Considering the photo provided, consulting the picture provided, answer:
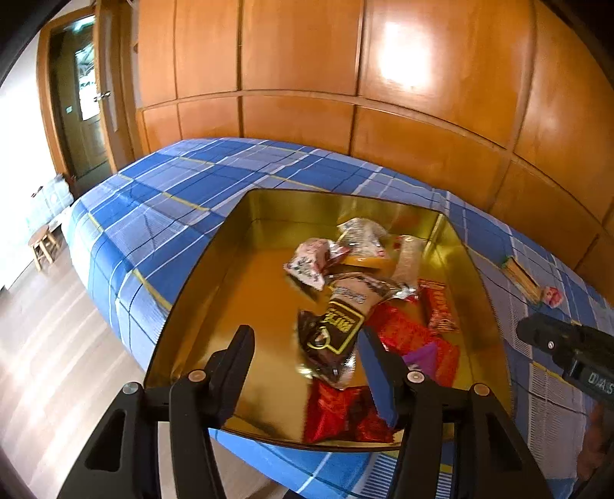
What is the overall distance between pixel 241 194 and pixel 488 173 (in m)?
0.54

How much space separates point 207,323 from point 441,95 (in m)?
0.59

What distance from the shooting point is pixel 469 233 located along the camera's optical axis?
342 millimetres

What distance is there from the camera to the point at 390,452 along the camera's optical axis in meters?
0.14

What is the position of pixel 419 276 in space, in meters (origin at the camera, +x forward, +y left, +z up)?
(0.264, -0.139, -0.010)

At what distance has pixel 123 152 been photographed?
63.00 inches

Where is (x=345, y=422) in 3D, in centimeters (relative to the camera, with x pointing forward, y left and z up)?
(13.4, -2.7, -10.5)

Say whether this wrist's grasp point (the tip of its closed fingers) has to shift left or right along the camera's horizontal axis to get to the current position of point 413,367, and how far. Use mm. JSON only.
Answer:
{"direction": "right", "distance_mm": 80}

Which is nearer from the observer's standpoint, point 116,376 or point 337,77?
point 337,77

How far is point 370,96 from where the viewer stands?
1.415 ft

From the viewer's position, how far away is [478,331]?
0.591ft

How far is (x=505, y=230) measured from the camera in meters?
0.38

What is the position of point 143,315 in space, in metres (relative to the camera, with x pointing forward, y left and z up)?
(0.218, 0.183, -0.054)

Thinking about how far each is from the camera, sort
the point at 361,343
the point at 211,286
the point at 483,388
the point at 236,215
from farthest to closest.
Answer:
the point at 236,215 → the point at 211,286 → the point at 361,343 → the point at 483,388

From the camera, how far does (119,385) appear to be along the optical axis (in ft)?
1.93

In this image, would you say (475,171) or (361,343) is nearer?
(361,343)

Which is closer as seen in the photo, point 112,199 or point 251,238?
point 251,238

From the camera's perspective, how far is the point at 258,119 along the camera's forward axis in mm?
611

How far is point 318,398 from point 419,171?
1.779 ft

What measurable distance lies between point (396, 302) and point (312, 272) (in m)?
0.10

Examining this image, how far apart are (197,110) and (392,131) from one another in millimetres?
707

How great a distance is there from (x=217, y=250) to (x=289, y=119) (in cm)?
52.4

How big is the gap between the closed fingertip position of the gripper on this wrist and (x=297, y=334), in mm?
61

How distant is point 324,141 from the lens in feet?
1.86

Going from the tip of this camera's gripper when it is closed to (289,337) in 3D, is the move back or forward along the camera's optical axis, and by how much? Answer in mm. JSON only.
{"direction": "forward", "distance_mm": 79}

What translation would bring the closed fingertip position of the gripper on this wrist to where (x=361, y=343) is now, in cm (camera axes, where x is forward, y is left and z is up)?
(-2.2, -2.7, -0.2)

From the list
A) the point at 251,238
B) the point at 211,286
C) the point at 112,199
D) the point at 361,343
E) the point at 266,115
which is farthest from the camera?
the point at 266,115
